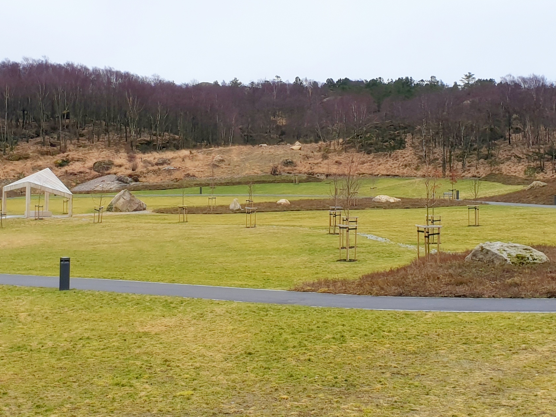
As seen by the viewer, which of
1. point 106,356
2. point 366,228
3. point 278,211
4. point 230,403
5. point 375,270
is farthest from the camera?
point 278,211

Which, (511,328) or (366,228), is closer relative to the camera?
(511,328)

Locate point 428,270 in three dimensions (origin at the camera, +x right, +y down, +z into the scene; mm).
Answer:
(3770, 1535, 20292)

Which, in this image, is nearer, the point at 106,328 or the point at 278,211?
the point at 106,328

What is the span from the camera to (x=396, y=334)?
14.1m

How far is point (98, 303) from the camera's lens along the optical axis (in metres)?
17.0

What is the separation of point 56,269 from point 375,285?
9570mm

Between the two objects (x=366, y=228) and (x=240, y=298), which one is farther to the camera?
(x=366, y=228)

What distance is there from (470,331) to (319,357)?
3.15 m

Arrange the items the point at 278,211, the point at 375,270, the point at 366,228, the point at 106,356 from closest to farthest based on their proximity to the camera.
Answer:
1. the point at 106,356
2. the point at 375,270
3. the point at 366,228
4. the point at 278,211

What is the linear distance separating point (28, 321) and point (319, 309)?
5.66m

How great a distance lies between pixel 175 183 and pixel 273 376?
219ft

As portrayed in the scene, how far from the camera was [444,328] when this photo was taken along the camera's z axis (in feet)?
47.6

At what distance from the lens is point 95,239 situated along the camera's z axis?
3180 centimetres

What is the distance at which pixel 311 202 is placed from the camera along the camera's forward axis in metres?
52.0

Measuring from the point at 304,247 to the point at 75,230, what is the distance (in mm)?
13437

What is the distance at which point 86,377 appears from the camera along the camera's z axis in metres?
11.9

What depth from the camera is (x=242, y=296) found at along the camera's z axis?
701 inches

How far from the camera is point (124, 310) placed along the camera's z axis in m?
16.4

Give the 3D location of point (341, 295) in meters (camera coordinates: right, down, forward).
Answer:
(1.42, 1.92, 18.05)

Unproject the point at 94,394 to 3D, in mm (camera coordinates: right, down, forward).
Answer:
(-2474, 2495, 11072)

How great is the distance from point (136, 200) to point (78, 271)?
90.3 ft

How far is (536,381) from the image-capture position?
1115 cm
